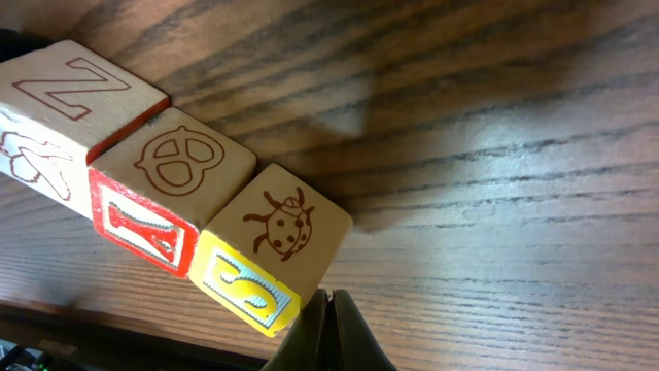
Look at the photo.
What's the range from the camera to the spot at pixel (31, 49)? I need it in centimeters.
9.2 centimeters
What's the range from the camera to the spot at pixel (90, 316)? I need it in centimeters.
26.4 centimeters
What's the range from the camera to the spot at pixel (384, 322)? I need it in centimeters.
13.4 centimeters
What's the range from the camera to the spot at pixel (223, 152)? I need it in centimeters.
9.2 centimeters
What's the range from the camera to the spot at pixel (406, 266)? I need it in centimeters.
10.9 centimeters
